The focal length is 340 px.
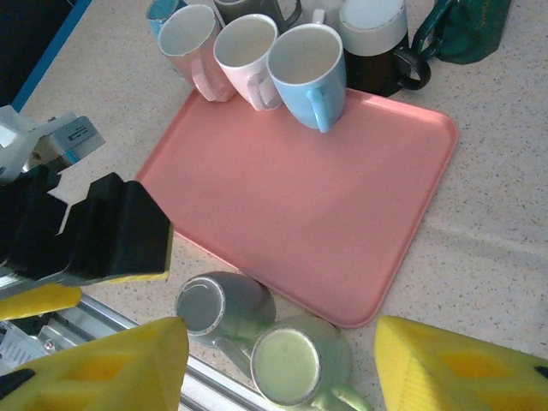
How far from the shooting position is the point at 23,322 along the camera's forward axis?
469 millimetres

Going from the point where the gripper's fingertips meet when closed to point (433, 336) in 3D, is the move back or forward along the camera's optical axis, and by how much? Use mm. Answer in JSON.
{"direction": "back", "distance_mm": 17}

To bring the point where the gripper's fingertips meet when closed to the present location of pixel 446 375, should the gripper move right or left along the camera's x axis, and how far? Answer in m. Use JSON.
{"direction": "right", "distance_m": 0.030}

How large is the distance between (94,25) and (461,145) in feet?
2.439

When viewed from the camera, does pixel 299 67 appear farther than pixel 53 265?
Yes

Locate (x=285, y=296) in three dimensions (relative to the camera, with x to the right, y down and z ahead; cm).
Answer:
(1.1, 9.7, 37.2)

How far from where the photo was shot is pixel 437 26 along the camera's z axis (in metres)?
0.383

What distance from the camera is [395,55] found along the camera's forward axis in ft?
1.225

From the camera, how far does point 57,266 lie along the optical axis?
6.19 inches

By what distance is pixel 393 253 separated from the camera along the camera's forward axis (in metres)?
0.356

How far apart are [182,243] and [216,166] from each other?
0.115 m

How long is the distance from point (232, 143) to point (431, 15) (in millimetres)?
283

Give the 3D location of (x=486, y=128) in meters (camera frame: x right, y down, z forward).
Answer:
(0.239, -0.090, 0.375)

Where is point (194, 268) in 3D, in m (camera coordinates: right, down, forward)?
(-0.103, 0.076, 0.427)

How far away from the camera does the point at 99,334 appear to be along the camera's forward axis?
436 millimetres

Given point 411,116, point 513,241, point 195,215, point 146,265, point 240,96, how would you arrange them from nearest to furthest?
point 146,265
point 513,241
point 411,116
point 195,215
point 240,96

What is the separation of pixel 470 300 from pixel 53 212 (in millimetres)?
351

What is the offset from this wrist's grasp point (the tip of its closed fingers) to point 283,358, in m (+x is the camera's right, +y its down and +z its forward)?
(0.005, 0.081, 0.166)

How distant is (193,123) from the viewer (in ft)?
1.670

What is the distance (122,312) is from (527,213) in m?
0.483

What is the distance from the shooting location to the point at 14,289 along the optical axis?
0.167 metres

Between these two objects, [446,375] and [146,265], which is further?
[146,265]

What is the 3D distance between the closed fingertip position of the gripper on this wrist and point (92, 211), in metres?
0.131

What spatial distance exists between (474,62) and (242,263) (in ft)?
1.230

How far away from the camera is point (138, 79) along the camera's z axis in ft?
1.937

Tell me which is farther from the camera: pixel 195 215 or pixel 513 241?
pixel 195 215

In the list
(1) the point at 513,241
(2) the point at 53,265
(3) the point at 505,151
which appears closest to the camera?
(2) the point at 53,265
